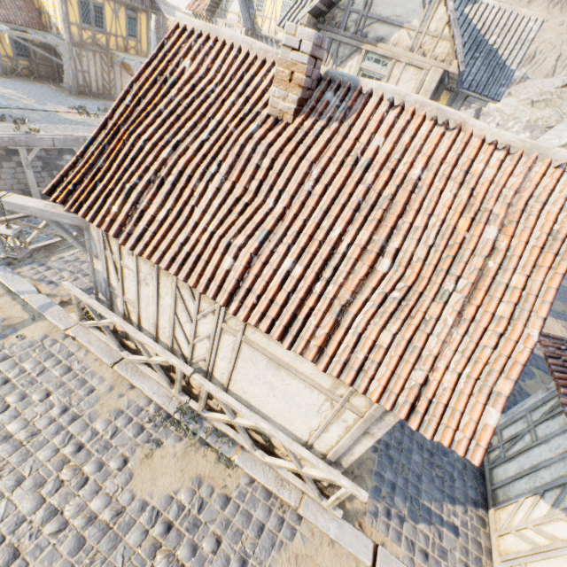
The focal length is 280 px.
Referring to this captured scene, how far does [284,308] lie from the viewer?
13.3 feet

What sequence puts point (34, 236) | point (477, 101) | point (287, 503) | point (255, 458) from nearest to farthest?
1. point (287, 503)
2. point (255, 458)
3. point (34, 236)
4. point (477, 101)

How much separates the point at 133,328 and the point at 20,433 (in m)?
2.34

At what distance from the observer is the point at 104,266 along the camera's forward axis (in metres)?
5.42

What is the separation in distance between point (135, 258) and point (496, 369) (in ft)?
18.1

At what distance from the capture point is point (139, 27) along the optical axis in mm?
20828

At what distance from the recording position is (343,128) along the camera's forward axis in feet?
15.1

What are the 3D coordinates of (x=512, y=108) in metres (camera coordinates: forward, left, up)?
(40.88, -33.02, 25.23)

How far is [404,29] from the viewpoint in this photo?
8.30 meters

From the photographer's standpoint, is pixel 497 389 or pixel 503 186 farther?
pixel 503 186

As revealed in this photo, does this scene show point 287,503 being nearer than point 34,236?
Yes

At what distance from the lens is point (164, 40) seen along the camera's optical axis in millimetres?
5484

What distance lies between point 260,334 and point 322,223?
192 centimetres

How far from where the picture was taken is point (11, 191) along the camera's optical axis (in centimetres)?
1350

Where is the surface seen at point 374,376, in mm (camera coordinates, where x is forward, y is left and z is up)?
(3691, -1182, -1217)

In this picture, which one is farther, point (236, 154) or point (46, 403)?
point (46, 403)

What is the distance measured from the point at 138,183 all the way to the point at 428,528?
8232mm

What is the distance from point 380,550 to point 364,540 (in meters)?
0.29

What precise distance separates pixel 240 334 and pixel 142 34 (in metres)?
27.5

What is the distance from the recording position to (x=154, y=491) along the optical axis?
4.66 m

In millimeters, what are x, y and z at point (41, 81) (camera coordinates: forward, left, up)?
(20359, 17401, 14538)

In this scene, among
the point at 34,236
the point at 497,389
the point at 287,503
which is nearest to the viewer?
the point at 497,389

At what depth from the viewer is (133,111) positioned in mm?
5219
